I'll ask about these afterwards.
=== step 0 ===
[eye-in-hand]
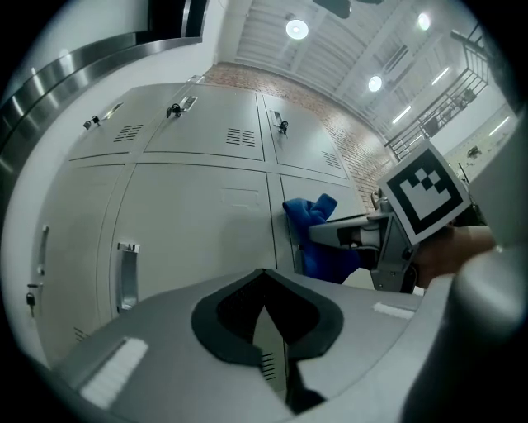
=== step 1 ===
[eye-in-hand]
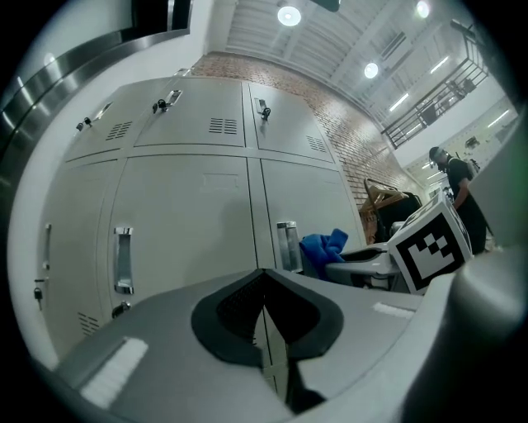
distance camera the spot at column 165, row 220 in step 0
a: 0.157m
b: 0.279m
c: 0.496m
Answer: a: 0.157m
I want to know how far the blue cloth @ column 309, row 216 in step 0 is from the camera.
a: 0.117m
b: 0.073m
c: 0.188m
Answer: c: 0.188m
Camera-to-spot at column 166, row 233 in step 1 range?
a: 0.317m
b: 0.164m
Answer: b: 0.164m
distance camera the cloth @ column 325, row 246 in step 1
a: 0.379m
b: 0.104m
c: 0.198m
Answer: c: 0.198m
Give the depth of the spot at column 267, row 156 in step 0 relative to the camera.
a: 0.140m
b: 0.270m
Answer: b: 0.270m
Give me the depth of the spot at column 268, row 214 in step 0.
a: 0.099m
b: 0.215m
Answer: b: 0.215m
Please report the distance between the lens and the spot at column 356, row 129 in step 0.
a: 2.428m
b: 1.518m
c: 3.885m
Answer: a: 2.428m
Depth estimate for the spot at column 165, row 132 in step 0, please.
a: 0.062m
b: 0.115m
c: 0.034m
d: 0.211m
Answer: d: 0.211m
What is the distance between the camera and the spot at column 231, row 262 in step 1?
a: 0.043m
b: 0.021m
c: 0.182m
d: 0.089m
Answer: c: 0.182m
